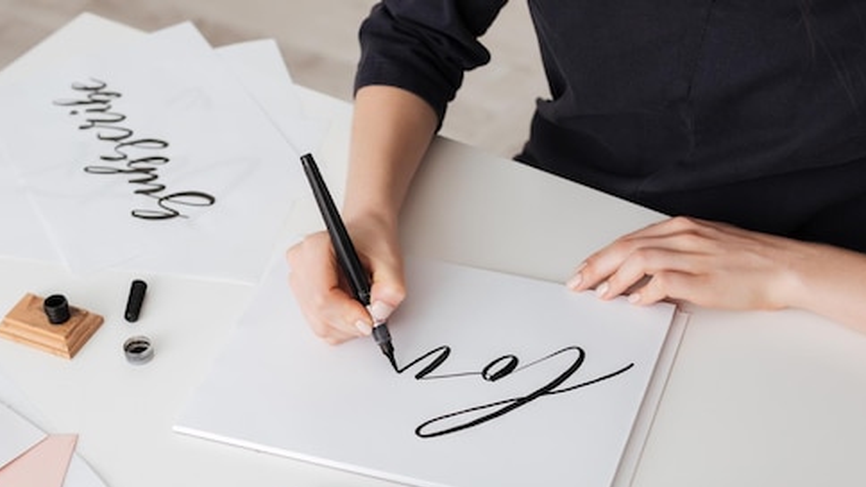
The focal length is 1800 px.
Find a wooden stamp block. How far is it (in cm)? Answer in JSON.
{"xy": [45, 332], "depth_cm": 117.4}
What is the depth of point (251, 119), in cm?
136.7
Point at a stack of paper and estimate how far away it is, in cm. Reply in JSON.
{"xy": [135, 160], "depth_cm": 132.7}
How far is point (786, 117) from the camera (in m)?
1.277
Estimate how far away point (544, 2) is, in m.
1.302
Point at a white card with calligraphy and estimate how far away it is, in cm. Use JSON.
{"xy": [455, 391], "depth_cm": 112.4}
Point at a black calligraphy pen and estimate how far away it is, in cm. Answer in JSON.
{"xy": [346, 253], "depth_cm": 116.8}
